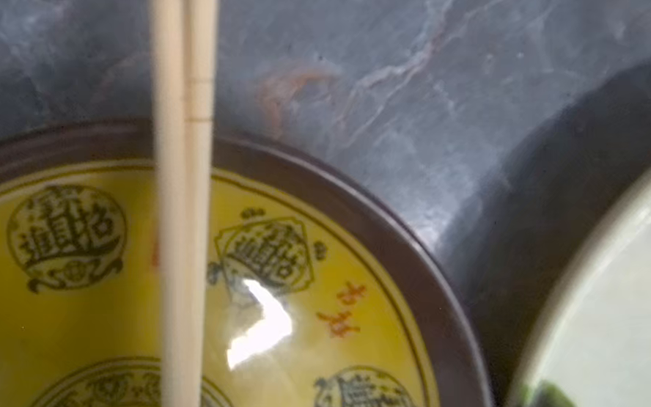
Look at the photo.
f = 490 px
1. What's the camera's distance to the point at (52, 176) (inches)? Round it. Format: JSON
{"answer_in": 3}
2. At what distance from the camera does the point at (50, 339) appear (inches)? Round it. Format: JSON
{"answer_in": 3}
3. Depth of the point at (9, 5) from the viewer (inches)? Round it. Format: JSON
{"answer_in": 3}
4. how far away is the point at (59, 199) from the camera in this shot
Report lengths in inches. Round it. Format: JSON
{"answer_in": 3}
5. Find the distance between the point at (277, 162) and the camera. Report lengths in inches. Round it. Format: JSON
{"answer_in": 4}
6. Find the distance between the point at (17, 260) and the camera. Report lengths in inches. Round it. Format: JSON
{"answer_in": 3}
